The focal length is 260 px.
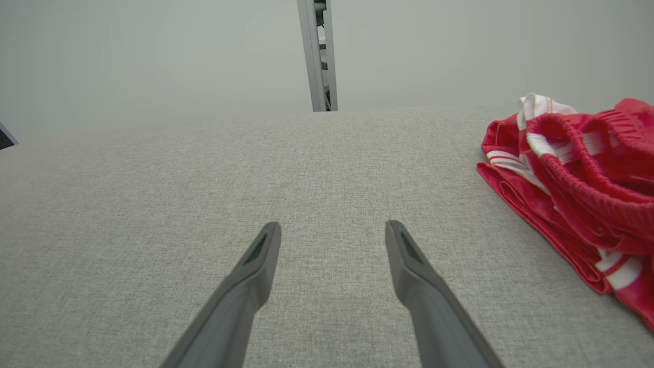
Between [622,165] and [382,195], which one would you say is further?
[382,195]

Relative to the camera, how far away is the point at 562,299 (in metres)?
0.137

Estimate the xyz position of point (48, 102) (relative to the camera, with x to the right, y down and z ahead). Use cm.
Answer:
(-78.8, -23.1, 72.8)

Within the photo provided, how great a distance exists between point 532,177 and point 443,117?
17.1 cm

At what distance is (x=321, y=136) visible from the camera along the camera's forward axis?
0.315m

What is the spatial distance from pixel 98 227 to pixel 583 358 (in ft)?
1.118

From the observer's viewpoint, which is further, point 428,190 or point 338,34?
point 338,34

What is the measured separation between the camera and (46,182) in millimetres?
297

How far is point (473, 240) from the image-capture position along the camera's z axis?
0.569ft

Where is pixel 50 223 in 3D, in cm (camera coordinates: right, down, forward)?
(-25.2, 3.6, 22.8)

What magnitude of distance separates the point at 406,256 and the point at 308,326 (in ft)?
0.278

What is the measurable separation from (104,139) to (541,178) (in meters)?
0.542

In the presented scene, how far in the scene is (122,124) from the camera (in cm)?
74.8

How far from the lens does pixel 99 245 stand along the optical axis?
19.8cm

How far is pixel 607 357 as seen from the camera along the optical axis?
0.371 feet

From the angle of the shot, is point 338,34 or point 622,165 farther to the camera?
point 338,34

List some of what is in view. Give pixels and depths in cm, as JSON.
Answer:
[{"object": "elastic waistband", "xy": [576, 158], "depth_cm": 15.7}]

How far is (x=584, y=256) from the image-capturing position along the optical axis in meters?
0.148
